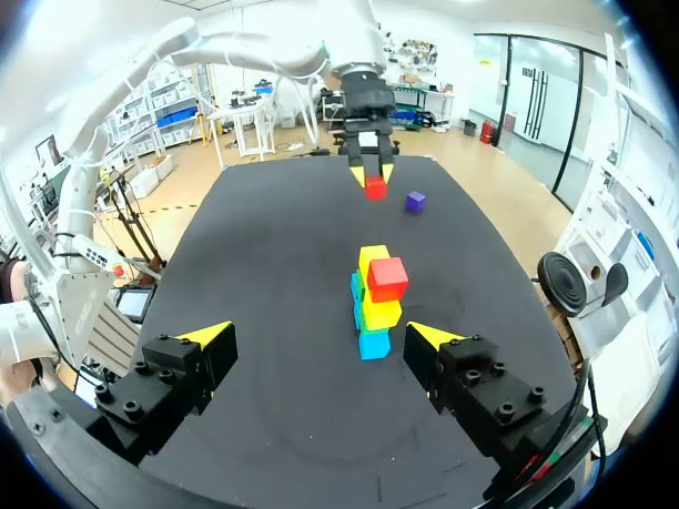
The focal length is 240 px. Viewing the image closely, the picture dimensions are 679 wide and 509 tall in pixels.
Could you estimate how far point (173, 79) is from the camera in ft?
8.104

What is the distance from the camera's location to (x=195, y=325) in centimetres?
28.0

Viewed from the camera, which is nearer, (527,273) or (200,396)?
(200,396)

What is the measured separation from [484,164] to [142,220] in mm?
4275

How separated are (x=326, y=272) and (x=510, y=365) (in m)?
0.314

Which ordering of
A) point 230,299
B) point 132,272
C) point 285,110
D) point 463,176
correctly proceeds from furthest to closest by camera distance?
point 285,110, point 463,176, point 132,272, point 230,299

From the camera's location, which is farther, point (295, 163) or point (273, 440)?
point (295, 163)

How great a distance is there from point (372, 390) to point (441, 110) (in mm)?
5042

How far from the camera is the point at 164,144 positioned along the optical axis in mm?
3327

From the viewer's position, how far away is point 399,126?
141.22 inches

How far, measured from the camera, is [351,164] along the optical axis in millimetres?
357

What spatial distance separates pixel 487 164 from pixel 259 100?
10.174 ft

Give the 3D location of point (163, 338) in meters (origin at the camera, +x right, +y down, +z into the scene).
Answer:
(-0.065, 0.033, 0.066)

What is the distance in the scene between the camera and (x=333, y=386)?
0.237 meters

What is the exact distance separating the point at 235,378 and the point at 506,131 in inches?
200.28

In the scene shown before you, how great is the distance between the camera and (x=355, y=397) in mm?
227

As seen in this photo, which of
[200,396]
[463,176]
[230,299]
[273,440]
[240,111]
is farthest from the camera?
[463,176]

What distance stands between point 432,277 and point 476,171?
289.2 centimetres

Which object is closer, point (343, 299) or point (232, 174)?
point (343, 299)

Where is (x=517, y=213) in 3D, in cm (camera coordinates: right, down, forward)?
(183.7, -39.3, 187.4)

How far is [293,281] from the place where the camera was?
1.136ft

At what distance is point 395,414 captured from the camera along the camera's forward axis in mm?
211

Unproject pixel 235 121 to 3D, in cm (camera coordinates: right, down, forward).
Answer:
(-127.0, -164.0, 235.3)
